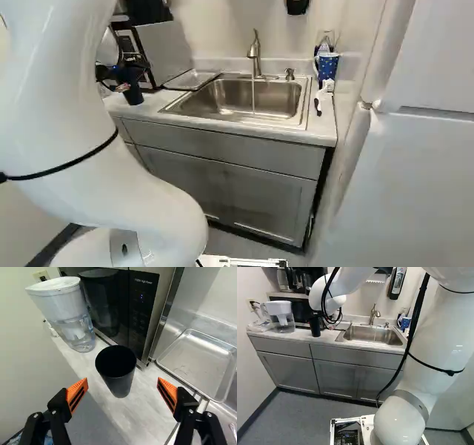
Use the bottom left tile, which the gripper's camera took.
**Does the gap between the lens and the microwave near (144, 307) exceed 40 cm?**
no

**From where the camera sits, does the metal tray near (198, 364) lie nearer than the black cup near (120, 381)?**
no

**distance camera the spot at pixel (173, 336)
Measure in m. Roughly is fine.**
roughly 0.34 m

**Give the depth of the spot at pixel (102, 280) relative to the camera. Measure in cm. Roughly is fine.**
roughly 22 cm

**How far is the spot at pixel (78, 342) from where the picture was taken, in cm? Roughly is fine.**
roughly 39 cm

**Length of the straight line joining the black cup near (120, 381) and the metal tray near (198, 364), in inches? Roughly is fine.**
roughly 14 in

